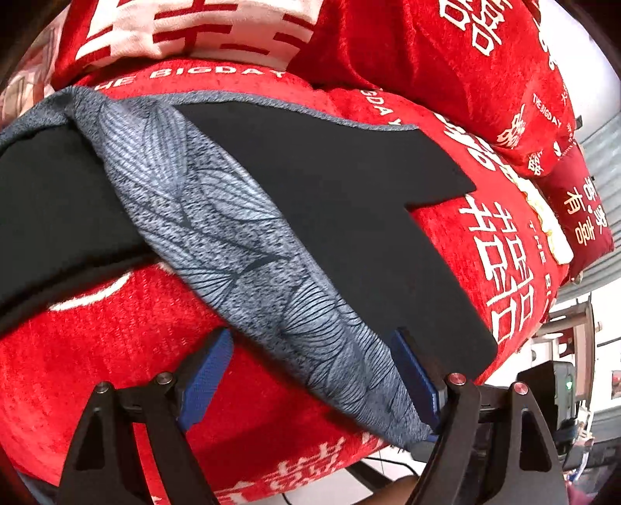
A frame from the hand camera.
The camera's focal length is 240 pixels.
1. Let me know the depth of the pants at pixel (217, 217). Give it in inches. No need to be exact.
4 inches.
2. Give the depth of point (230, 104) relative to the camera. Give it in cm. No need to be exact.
17 centimeters, roughly.
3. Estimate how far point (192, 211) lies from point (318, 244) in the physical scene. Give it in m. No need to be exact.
About 0.08 meters apart.
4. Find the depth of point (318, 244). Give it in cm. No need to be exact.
15 centimeters from the camera.
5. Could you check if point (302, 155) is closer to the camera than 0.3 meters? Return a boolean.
True
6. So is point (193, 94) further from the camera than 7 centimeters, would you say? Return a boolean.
True
